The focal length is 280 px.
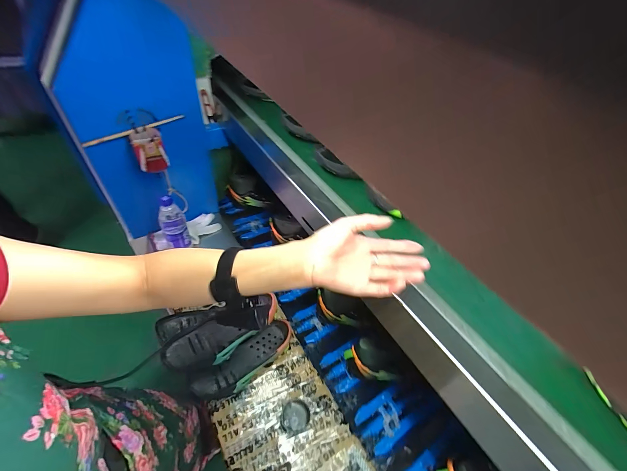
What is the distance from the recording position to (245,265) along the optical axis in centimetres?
34.6

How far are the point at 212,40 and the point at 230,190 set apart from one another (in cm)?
45.8

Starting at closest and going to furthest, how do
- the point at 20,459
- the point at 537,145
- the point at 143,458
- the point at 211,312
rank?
the point at 20,459
the point at 143,458
the point at 537,145
the point at 211,312

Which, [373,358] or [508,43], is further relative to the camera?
[373,358]

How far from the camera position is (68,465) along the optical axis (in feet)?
0.690

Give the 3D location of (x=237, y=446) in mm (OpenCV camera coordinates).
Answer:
(-150, 416, 555)

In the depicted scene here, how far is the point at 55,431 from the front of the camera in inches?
8.17

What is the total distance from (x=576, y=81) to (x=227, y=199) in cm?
95.0

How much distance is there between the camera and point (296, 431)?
1.887 ft

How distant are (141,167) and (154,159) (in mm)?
40

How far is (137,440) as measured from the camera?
37.2 centimetres

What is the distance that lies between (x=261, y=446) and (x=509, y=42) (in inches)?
29.65

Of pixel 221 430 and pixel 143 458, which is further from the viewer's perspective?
pixel 221 430

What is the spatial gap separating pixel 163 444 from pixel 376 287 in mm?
431

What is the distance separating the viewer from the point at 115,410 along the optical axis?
39.5 cm

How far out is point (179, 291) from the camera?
35.3 cm

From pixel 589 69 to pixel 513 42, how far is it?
0.356 feet

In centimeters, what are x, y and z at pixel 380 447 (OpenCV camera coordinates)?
(14.4, 45.7, 60.9)

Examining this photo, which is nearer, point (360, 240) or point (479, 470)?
point (360, 240)

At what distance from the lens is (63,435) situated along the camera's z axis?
21.4 centimetres

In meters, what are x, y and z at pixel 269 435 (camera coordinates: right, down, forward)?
(-0.089, 0.406, 0.571)

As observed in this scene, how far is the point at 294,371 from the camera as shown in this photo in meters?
0.662

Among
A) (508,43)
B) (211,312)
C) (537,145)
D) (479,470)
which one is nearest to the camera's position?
(508,43)
